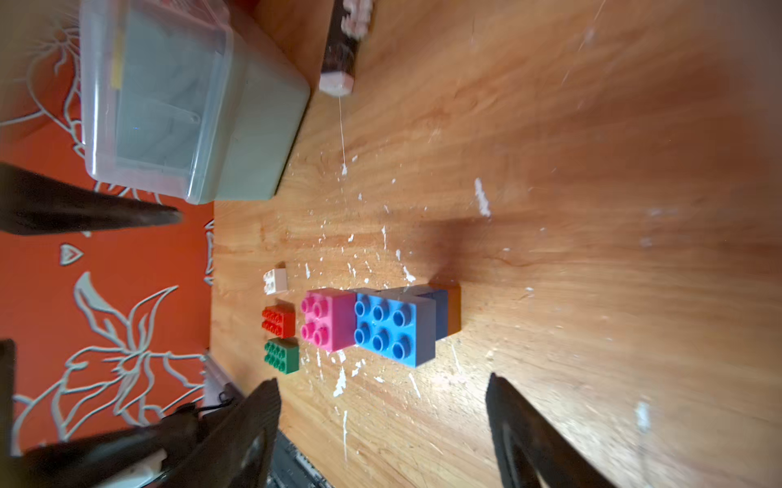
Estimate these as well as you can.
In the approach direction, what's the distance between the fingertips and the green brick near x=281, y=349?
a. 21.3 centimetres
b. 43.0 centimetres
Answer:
a
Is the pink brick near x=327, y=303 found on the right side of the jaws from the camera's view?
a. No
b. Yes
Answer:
a
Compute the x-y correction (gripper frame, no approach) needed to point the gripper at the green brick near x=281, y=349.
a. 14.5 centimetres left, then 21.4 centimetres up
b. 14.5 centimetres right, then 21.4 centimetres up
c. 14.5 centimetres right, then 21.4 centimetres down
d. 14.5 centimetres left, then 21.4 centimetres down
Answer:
d
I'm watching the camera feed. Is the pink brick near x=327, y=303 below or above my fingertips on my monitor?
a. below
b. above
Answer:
b
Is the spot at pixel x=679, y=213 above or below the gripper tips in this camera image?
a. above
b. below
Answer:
a
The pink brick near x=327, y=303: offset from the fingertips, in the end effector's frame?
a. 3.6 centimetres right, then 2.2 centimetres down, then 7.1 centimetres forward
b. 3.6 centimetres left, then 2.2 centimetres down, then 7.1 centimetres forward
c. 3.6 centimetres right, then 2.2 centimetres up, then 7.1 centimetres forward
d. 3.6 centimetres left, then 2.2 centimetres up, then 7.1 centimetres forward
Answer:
b
